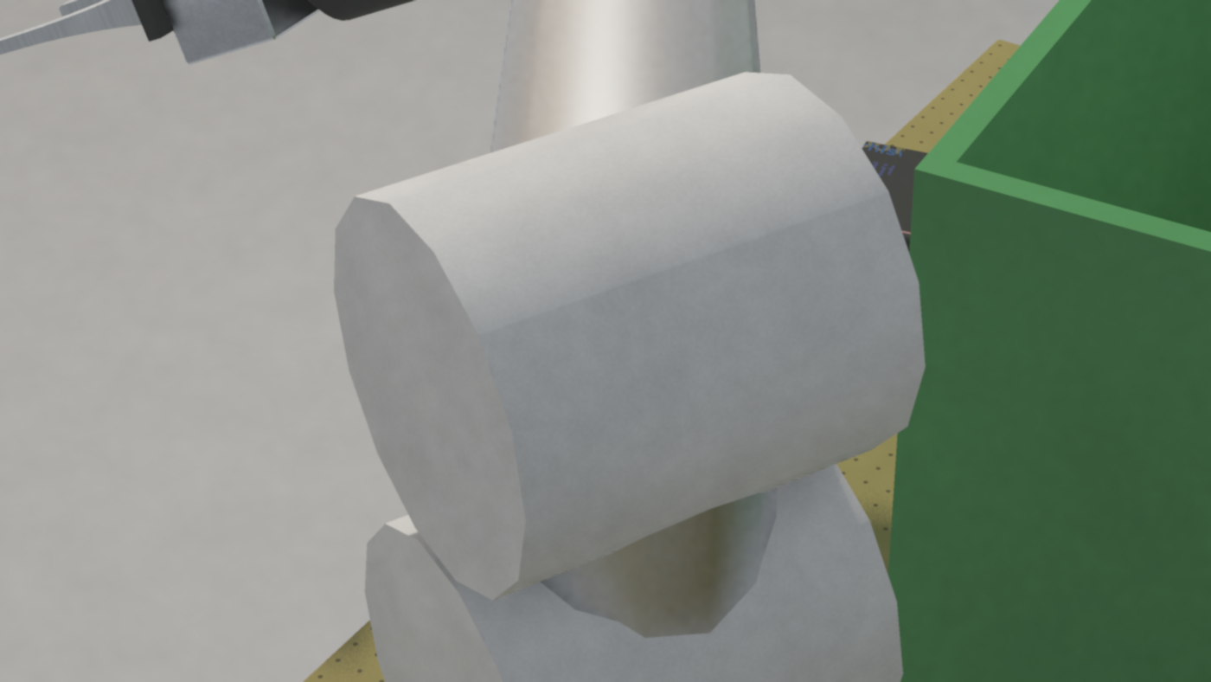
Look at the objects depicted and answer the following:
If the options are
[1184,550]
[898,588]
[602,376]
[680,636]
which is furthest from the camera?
[898,588]

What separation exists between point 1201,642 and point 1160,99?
0.22m

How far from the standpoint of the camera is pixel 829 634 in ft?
1.84

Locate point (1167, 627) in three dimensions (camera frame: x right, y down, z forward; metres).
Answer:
(0.157, 0.080, 0.700)

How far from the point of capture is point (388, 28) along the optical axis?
272.3 cm

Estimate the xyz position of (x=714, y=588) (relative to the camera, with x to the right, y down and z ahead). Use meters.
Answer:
(0.023, 0.054, 0.542)

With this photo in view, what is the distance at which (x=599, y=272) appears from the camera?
1.603 ft

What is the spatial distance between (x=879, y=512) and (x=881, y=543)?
1.6 cm

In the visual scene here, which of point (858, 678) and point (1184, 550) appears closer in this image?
point (858, 678)

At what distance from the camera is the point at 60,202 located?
2.46 metres

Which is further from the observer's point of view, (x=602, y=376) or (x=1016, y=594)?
(x=1016, y=594)

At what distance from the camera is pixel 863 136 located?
2.53m

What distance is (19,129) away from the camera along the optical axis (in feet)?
8.44

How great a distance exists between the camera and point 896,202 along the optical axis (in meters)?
0.99

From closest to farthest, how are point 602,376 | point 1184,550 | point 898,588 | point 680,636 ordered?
point 602,376, point 680,636, point 1184,550, point 898,588

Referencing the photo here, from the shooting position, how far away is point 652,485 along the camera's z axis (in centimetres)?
50.0

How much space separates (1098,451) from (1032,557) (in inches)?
1.86

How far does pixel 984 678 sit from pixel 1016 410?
0.10 meters

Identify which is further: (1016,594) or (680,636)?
(1016,594)

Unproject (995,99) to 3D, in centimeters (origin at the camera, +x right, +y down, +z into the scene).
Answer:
(10.7, -6.6, 68.6)

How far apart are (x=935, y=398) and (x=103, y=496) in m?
1.50

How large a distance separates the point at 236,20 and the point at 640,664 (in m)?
0.37

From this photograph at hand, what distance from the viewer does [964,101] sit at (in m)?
1.10
